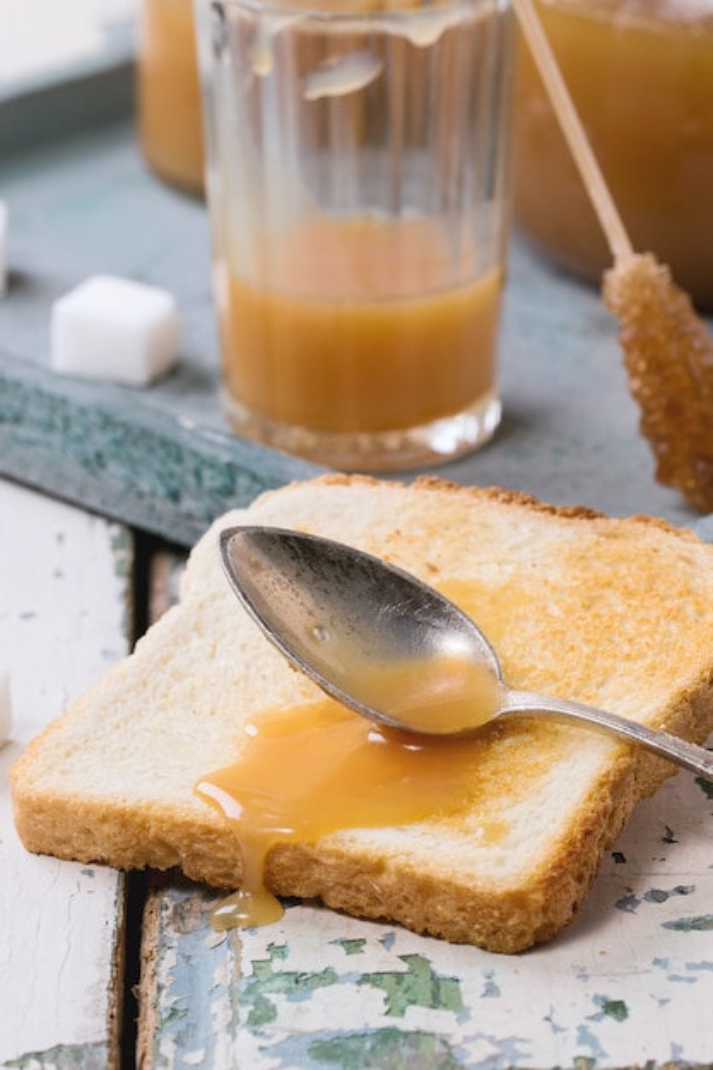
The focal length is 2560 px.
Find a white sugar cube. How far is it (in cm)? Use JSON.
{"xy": [115, 330], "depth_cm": 46.0}
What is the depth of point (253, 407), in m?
0.45
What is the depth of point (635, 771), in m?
0.35
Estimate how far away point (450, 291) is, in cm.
43.8
